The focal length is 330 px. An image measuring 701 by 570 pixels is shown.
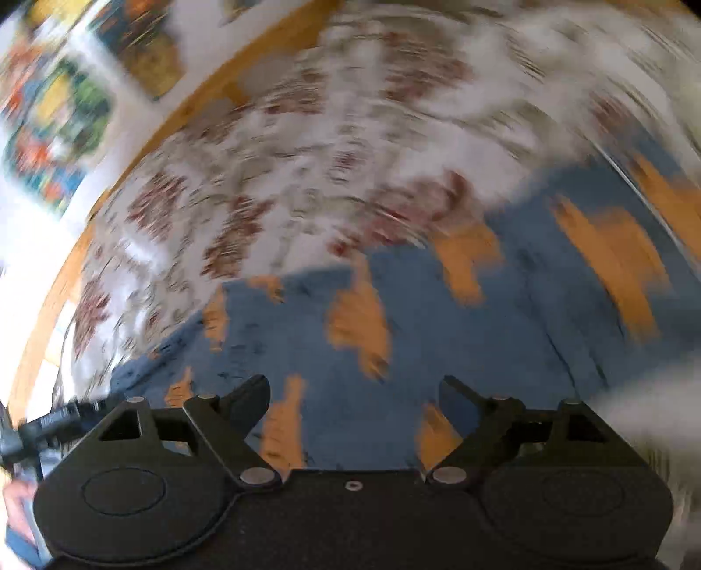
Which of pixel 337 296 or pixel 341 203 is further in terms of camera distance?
pixel 341 203

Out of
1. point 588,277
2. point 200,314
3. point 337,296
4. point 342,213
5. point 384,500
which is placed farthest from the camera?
point 200,314

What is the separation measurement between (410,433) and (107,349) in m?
0.53

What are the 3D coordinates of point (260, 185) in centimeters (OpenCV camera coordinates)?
(-15.2, -19.0, 49.3)

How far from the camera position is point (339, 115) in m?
0.44

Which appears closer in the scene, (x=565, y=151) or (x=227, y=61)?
(x=565, y=151)

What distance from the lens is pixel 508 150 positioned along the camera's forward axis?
0.715 ft

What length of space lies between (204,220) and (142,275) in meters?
0.16

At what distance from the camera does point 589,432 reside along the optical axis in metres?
0.07

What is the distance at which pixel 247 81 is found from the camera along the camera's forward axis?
64.3 centimetres

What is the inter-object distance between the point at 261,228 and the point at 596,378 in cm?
38.7

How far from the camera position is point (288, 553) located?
0.04 meters

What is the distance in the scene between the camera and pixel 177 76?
615mm

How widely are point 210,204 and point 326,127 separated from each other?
0.24 metres

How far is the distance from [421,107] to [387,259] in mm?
195

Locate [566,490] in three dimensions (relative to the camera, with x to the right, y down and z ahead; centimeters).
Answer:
(4.0, 3.6, 4.5)

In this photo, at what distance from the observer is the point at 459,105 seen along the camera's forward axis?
278mm

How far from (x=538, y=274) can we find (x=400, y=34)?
0.41m

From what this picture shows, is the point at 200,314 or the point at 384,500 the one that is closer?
the point at 384,500

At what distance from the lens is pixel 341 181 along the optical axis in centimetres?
34.8

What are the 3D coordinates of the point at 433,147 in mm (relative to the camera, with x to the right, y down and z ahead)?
(70, -137, 262)

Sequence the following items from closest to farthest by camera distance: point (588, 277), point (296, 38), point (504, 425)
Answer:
point (504, 425), point (588, 277), point (296, 38)

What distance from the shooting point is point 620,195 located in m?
0.13
